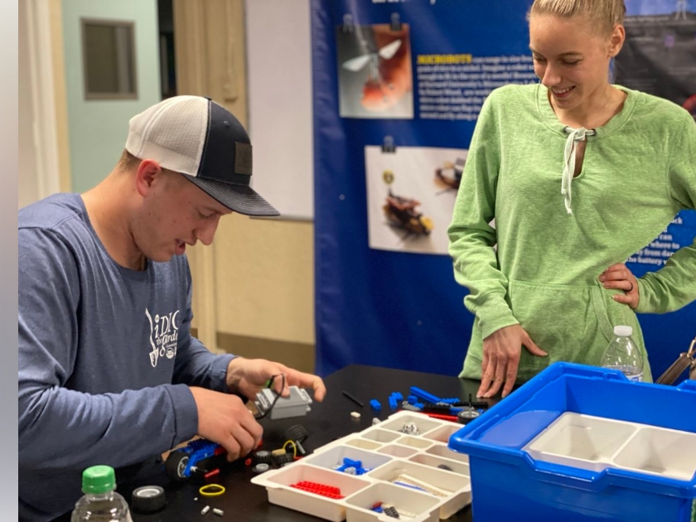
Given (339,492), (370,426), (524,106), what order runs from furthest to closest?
(524,106) > (370,426) > (339,492)

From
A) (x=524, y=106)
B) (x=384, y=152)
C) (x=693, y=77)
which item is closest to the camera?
(x=524, y=106)

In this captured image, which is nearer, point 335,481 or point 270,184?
point 335,481

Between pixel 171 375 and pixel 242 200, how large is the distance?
0.41m

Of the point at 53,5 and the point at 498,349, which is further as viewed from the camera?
the point at 53,5

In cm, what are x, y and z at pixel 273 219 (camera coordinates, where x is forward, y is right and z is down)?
(400, -33, -18)

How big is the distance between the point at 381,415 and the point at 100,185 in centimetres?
70

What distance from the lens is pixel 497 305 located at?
2025mm

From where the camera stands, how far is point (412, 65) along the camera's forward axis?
11.1ft

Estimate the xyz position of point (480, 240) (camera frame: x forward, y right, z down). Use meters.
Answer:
(2.15, 0.32, -0.05)

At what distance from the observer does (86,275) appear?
1476 millimetres

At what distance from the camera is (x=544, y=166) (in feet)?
6.61

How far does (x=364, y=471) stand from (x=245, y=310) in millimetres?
2717

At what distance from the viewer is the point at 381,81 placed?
135 inches

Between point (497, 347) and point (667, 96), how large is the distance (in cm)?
129

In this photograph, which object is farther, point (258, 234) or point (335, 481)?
point (258, 234)

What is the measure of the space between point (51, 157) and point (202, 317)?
100 cm

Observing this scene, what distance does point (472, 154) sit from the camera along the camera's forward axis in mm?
2125

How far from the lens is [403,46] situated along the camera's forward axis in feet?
11.1

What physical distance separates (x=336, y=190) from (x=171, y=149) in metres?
2.11

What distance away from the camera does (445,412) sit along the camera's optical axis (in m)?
1.79

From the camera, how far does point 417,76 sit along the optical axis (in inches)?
133

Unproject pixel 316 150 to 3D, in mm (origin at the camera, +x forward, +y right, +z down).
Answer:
(3591, -123, -439)
